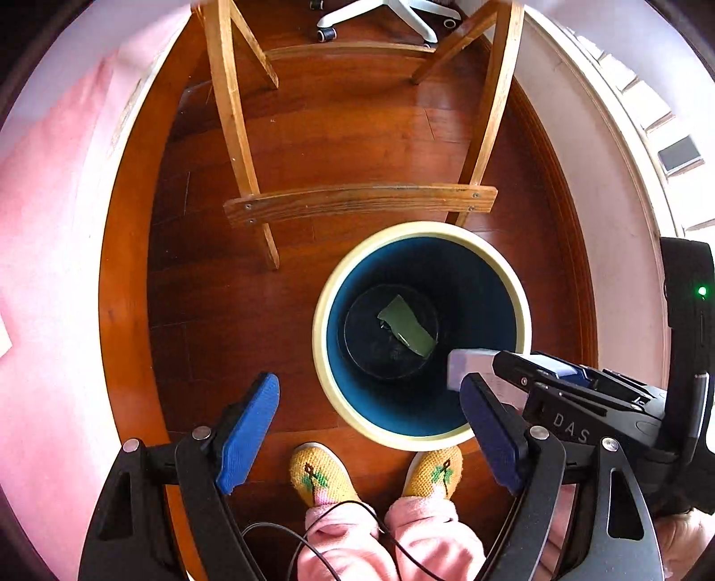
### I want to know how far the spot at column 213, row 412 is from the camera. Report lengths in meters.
~0.485 m

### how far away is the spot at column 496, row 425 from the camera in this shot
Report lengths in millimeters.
~75 mm

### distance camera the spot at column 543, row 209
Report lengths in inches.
~23.8 in

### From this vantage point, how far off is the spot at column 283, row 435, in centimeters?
~49.8 cm

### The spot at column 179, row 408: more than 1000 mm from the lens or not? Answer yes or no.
No

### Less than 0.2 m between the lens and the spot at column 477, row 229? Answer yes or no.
No

